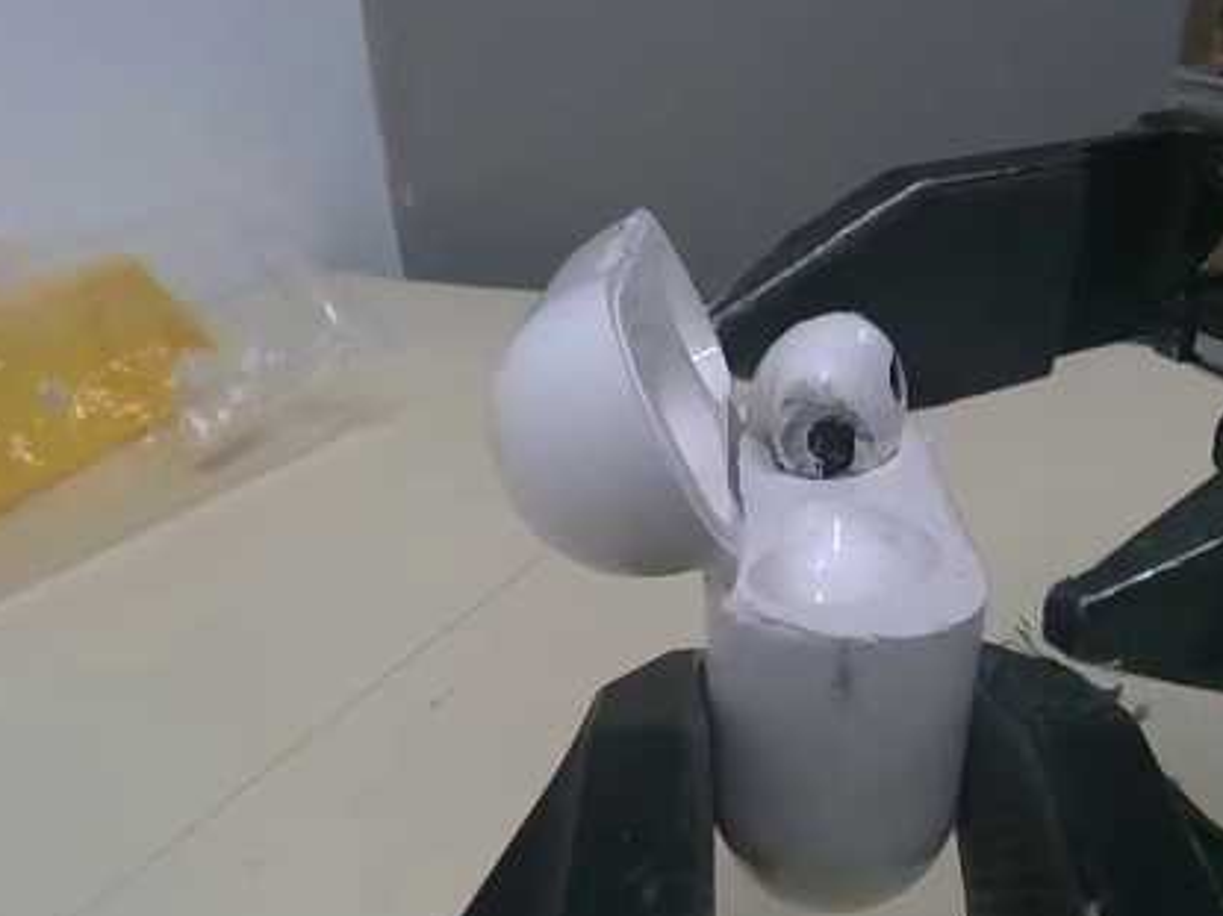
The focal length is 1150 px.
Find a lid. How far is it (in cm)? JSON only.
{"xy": [602, 393], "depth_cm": 7.7}
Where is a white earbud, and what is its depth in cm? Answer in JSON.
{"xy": [820, 399], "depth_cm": 8.4}
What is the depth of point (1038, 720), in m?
0.078
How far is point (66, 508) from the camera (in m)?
0.451
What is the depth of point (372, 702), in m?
0.320
